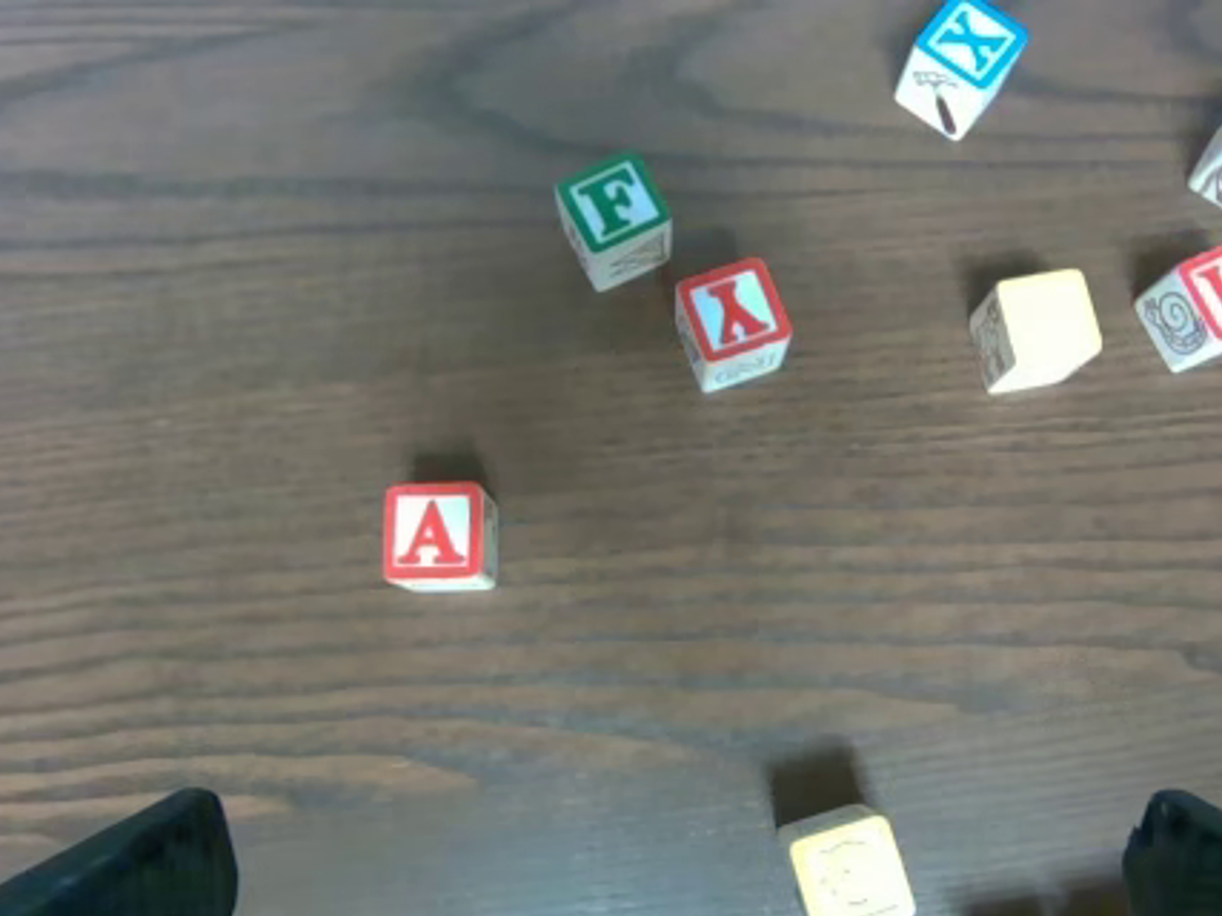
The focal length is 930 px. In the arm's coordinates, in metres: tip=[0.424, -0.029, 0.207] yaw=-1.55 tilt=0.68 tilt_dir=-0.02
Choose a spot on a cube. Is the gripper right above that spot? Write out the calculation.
Cube: pixel (433, 536)
Where the gripper would land: (649, 764)
Offset right in the picture ~ -0.068 m
Offset up in the picture ~ 0.069 m
Picture right, in the arm's axes = (cos(yaw), sin(yaw)) = (cos(-1.55), sin(-1.55)) = (0.021, -1.000)
Picture up, in the arm's axes = (-sin(yaw), cos(yaw)) = (1.000, 0.021)
Move = offset right * picture right + offset up * picture up = -0.068 * (0.021, -1.000) + 0.069 * (1.000, 0.021) = (0.068, 0.069) m
Target = tip + move = (0.424, -0.029) + (0.068, 0.069) = (0.492, 0.040) m
Distance to move = sqrt(0.068**2 + 0.069**2) = 0.097 m
Lined up (within 0.02 m)? 0.097 >= 0.02, so no
